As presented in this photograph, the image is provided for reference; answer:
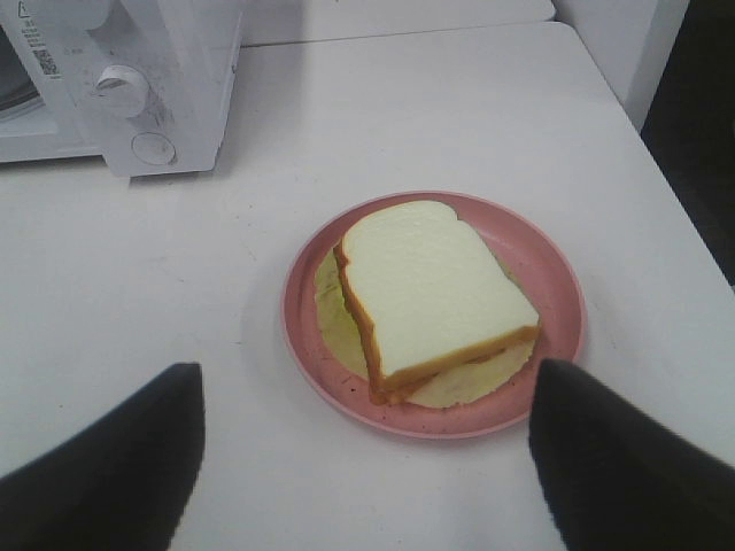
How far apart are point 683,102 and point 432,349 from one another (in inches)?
63.39

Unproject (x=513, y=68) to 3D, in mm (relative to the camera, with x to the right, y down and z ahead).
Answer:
(161, -203, 633)

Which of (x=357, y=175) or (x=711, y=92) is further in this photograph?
(x=711, y=92)

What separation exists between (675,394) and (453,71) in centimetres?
40.5

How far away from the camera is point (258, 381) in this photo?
1.304 ft

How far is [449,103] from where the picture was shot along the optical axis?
0.598 metres

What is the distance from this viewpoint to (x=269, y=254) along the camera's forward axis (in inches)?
18.70

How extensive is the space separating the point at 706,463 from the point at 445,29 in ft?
2.254

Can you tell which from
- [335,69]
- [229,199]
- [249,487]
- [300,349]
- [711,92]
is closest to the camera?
[249,487]

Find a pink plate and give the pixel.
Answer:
(551, 270)

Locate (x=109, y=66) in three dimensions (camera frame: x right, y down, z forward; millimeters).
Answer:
(-196, -143, 441)

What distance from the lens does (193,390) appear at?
0.111m

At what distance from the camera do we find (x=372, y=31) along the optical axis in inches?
27.66

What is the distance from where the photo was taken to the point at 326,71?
65.1 centimetres

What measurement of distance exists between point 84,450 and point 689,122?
182.6cm

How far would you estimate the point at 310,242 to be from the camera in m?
0.437

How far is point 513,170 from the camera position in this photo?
523mm

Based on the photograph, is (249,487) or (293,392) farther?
(293,392)
